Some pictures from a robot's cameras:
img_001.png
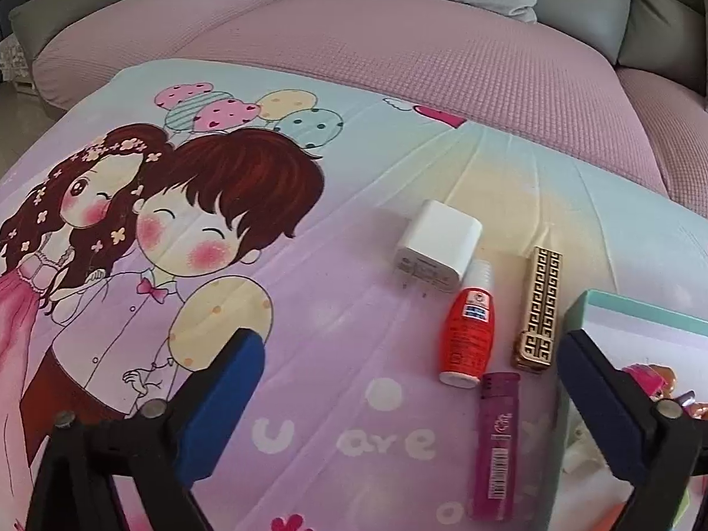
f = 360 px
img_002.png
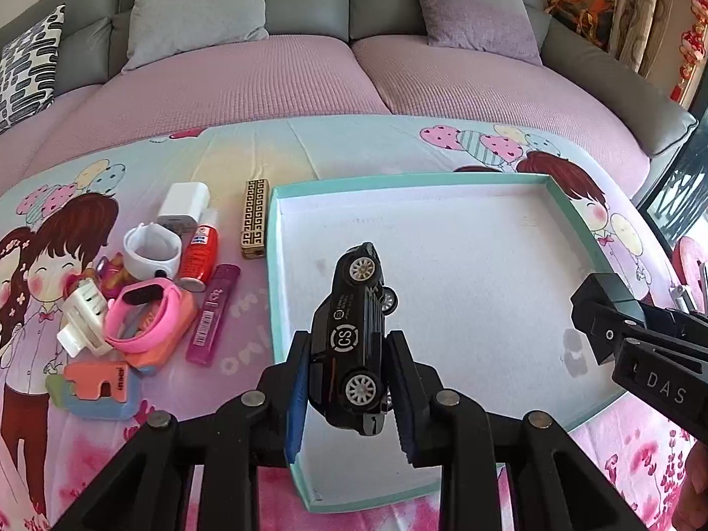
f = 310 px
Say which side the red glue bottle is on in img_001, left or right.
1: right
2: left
1
